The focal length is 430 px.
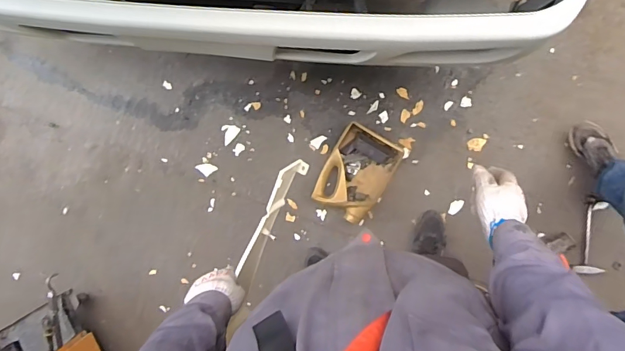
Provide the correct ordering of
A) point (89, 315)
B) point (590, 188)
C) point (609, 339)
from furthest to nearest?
point (89, 315) > point (590, 188) > point (609, 339)

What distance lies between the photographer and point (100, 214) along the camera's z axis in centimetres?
150.8

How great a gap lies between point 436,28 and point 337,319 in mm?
727

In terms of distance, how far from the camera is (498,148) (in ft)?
4.606

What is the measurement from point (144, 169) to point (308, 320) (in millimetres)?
1272

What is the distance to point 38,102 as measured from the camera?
1565 mm

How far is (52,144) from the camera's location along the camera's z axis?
1.567 m

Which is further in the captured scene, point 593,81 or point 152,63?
point 152,63

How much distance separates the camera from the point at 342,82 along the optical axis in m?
1.455

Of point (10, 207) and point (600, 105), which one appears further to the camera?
point (10, 207)

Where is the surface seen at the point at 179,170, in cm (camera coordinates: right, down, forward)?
(-47.3, -1.8, 151.7)

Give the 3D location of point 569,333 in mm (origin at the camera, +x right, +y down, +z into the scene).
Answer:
(242, 149, 402)

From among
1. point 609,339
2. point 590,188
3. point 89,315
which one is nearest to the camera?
point 609,339

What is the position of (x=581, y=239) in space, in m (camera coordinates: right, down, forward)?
(0.843, 0.200, 1.336)

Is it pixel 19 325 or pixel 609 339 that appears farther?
pixel 19 325

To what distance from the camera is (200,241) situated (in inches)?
59.06

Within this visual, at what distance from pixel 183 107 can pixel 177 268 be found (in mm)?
568

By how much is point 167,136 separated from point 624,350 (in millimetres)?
1443

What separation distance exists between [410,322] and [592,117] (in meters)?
1.336

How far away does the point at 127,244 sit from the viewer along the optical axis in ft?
4.941

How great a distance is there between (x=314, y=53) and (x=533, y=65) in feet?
2.782

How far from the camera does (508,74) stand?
142.7 centimetres

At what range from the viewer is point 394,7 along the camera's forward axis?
165.0 centimetres
